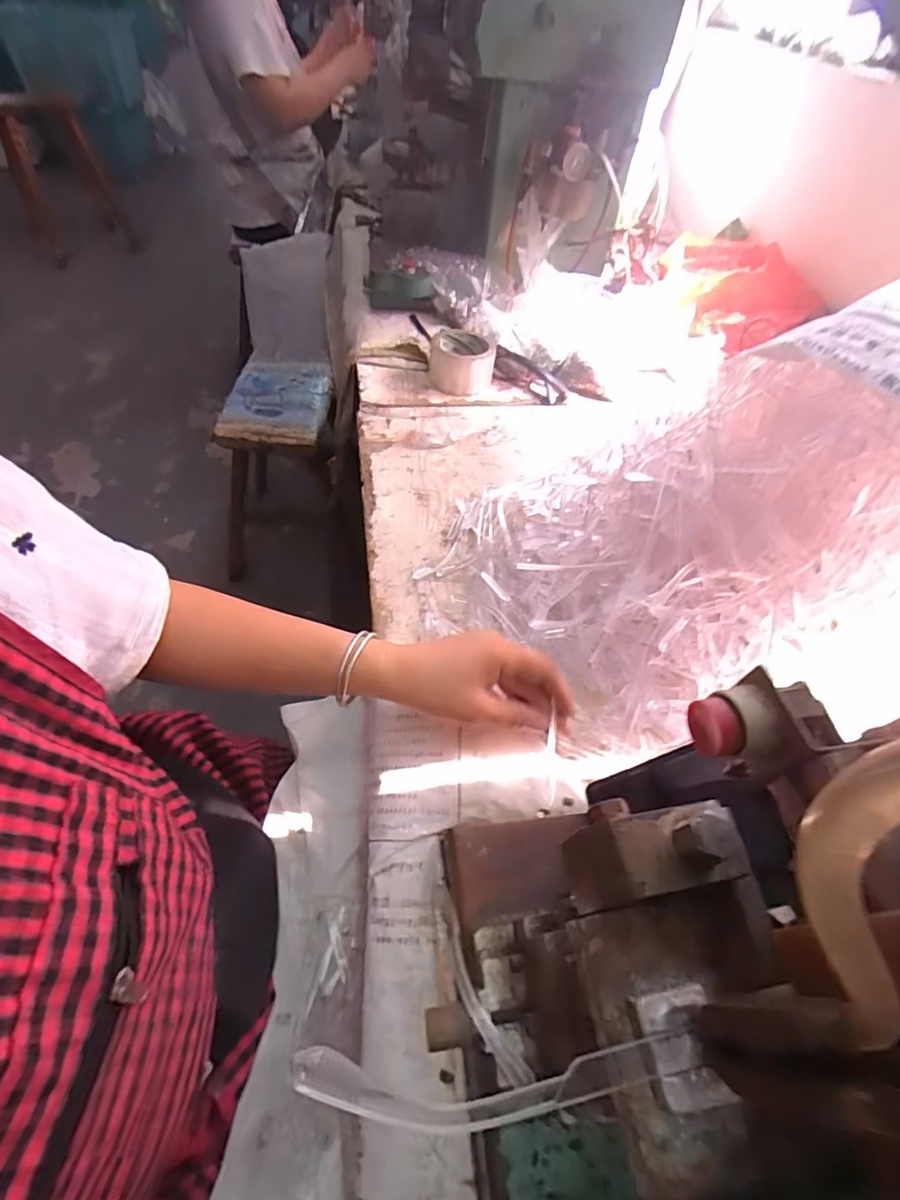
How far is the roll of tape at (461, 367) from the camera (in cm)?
83.4
